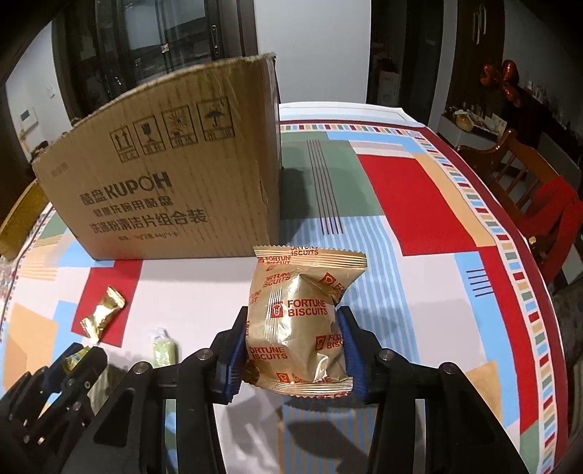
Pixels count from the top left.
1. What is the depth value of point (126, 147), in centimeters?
About 9.8 centimeters
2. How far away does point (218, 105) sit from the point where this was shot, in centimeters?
About 8.9 centimeters
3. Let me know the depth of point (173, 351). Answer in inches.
About 5.4 inches
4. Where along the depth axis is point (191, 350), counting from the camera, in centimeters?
About 14.5 centimeters
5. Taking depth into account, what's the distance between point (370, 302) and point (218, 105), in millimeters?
About 165 millimeters
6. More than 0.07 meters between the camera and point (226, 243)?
Yes
